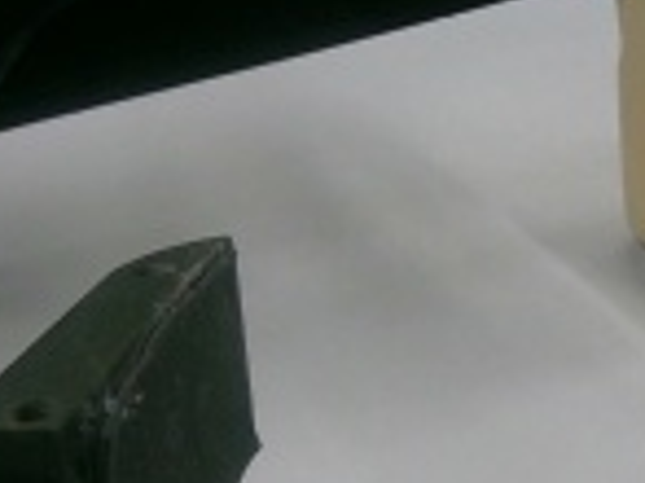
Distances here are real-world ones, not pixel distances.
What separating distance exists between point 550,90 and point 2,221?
0.955 ft

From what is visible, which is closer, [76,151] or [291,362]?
[291,362]

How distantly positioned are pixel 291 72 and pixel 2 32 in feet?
0.757

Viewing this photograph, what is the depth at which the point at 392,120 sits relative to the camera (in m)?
0.527

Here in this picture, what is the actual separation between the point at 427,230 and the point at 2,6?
18.8 centimetres

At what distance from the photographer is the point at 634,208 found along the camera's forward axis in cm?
35.4

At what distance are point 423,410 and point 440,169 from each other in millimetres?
183

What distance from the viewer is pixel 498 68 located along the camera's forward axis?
0.573 m

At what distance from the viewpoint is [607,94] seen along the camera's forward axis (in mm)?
510

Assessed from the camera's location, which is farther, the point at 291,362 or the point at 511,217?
the point at 511,217

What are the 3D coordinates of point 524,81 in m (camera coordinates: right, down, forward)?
(0.117, -0.092, 0.547)

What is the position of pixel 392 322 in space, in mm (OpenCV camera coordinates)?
(27, 30, 357)

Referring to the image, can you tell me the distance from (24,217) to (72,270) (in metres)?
0.072

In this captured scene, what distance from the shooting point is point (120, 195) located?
1.652ft

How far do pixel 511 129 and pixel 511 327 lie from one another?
0.180 metres

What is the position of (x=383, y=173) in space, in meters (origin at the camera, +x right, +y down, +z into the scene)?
(0.032, -0.033, 0.474)

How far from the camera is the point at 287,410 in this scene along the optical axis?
32.5cm

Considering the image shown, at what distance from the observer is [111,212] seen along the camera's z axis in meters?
0.488

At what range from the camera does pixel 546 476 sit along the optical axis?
0.269 m

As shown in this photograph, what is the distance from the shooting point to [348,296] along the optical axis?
0.380 meters

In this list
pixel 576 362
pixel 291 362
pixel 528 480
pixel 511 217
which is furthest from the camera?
pixel 511 217

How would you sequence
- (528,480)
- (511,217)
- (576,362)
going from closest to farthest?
(528,480), (576,362), (511,217)
